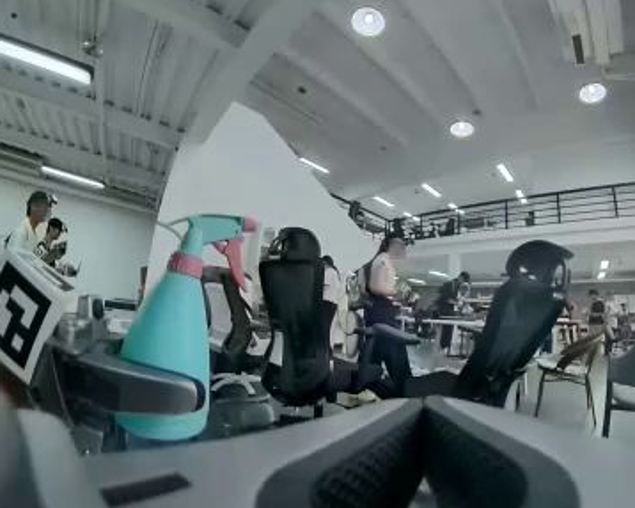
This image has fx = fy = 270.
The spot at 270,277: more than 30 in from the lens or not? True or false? true
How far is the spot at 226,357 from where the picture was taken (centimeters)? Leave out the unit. 203.4
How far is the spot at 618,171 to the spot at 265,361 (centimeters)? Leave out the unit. 615.5
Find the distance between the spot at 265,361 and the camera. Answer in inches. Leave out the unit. 59.8
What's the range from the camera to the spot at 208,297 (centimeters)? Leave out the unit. 253.7
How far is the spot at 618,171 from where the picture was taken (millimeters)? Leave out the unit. 2754
